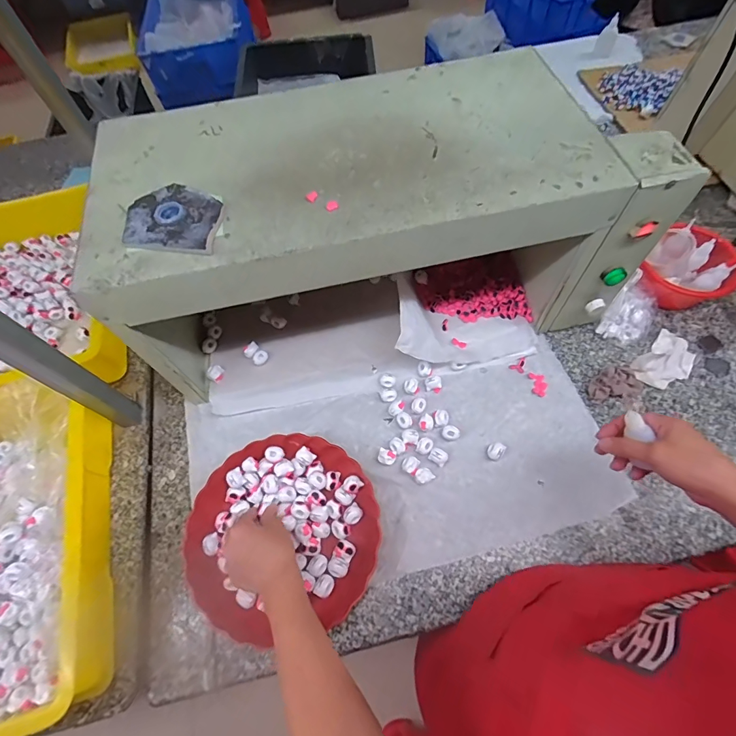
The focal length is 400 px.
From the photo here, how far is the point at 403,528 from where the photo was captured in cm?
54.1

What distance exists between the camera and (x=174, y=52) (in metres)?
1.61

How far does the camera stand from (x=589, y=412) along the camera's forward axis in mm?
604

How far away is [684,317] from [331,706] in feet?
2.47

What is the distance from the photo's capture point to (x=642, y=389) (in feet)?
1.96

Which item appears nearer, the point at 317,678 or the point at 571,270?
the point at 317,678

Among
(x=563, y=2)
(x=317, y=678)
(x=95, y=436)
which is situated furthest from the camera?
(x=563, y=2)

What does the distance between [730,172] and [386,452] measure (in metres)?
0.88

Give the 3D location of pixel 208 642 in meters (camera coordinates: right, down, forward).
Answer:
(-0.197, 0.339, 0.492)

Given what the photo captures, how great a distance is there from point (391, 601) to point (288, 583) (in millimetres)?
167

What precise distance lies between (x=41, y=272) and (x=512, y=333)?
87.6cm

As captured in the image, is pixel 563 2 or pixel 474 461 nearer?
pixel 474 461

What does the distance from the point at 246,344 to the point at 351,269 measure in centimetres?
30.2

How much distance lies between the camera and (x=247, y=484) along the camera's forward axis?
55.7 cm

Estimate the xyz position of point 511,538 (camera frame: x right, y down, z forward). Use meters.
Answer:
(0.191, 0.227, 0.530)

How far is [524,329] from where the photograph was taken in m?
0.65

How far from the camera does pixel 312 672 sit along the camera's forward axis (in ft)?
1.08

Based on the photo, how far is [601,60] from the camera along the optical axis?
39.99 inches

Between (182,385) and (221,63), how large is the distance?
169.4 cm

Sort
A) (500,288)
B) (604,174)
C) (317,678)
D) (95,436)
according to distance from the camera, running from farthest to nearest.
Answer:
(500,288) → (95,436) → (604,174) → (317,678)

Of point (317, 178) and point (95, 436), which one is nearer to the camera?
point (317, 178)

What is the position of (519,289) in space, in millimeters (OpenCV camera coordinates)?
(255, -132, 667)

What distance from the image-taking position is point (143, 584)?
1.721 ft
